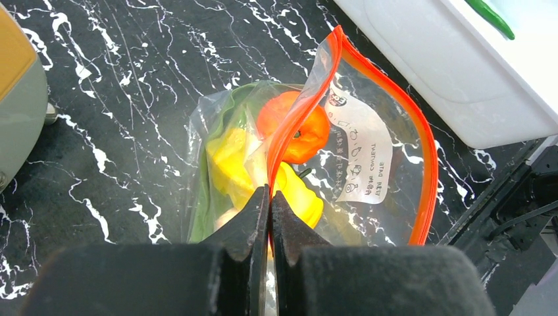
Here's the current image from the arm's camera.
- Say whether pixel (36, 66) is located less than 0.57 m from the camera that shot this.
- yes
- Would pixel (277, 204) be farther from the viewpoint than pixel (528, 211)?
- no
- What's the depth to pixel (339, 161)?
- 0.382 m
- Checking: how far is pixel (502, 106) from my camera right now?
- 0.344 m
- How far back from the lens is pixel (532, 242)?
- 0.417 m
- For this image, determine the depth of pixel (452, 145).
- 0.433 m
